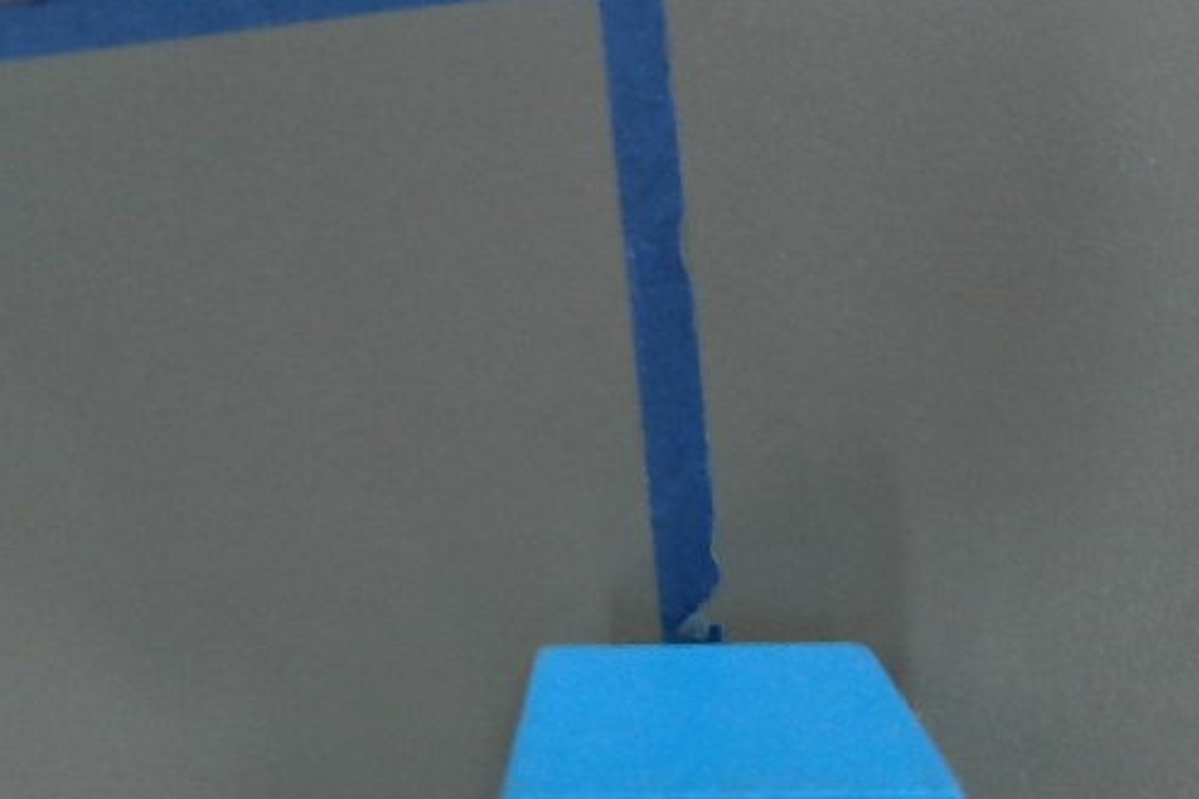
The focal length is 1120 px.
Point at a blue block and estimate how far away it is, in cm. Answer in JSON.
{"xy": [720, 766], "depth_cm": 11.8}
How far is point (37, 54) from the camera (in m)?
0.180
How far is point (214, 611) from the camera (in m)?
0.181
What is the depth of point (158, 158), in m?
0.179
